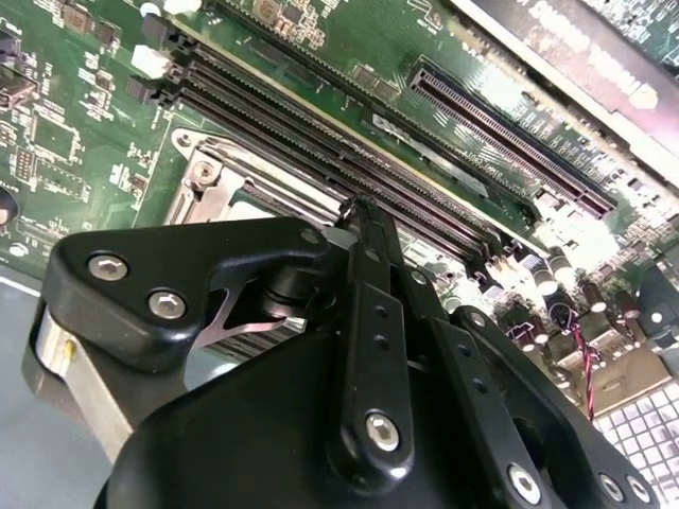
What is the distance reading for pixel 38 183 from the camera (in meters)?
0.180

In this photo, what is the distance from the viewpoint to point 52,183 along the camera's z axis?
7.08 inches

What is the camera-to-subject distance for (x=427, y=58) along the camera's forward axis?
5.36 inches

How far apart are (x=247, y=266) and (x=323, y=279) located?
23mm

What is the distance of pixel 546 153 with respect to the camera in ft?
0.470

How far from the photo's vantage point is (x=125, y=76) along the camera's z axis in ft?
0.487

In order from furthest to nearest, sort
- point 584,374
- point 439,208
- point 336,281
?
1. point 584,374
2. point 439,208
3. point 336,281

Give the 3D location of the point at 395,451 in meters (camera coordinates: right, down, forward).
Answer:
(0.009, 0.030, 0.062)

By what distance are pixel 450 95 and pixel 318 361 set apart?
3.78 inches

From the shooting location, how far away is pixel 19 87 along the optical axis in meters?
0.149

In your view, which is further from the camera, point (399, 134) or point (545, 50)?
point (399, 134)

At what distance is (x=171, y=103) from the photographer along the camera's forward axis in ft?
0.459

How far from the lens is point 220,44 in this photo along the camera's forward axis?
109 millimetres

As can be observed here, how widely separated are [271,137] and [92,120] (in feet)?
0.232

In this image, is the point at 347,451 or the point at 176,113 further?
the point at 176,113

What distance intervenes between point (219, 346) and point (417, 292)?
15.1 cm

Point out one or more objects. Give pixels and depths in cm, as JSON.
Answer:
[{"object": "green board", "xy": [96, 95], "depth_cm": 15.4}]

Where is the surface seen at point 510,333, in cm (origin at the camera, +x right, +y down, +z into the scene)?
(8.2, 3.9, 19.9)
